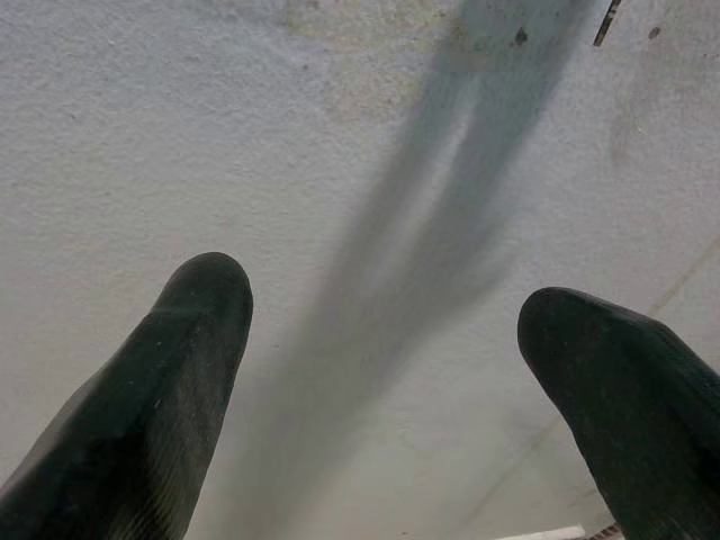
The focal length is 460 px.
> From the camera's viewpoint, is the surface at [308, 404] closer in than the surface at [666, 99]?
no
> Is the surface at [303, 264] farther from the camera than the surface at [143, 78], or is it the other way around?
Checking the surface at [303, 264] against the surface at [143, 78], the farther from the camera turns out to be the surface at [303, 264].
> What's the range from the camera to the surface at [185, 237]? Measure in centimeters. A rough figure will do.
From where the picture was taken, the surface at [185, 237] is about 20 cm away.
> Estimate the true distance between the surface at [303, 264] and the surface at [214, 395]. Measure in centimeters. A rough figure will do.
Measured point to point, the surface at [303, 264] and the surface at [214, 395] are 14 cm apart.
